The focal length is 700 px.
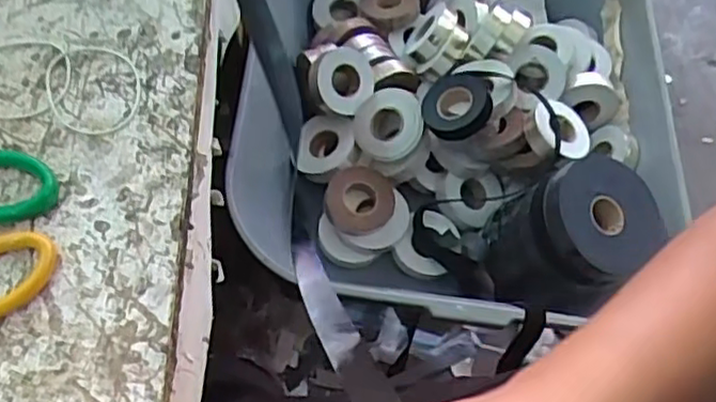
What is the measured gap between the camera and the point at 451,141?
2.686 feet

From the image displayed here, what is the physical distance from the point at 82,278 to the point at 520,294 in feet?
1.84

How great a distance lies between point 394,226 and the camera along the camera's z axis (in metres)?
0.85

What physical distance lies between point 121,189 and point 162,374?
4.84 inches

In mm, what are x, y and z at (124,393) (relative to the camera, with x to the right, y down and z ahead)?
(-122, 101, 366)

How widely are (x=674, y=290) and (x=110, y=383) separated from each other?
0.933ft

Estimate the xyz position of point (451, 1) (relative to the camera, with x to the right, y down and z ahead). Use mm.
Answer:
(135, -288, 1008)

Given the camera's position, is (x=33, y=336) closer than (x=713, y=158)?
Yes

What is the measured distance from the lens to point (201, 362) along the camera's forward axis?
0.46m

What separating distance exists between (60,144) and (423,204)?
0.52 m

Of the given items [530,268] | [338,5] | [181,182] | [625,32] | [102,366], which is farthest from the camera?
[338,5]

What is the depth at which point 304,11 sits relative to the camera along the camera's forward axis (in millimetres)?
1021

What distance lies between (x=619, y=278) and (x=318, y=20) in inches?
21.86

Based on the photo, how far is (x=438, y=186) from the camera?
2.961 ft

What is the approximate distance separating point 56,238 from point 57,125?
3.36 inches

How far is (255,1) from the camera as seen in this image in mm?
608

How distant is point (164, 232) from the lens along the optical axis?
0.42 metres

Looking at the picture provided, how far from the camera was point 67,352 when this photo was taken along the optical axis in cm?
37.7

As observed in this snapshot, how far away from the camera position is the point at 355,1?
1045 mm

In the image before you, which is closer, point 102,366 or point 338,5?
point 102,366

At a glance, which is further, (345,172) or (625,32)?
(625,32)

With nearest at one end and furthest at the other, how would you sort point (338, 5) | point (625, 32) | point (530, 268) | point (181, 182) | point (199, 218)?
point (181, 182), point (199, 218), point (530, 268), point (625, 32), point (338, 5)

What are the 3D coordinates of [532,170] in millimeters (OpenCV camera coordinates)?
(215, -37, 858)
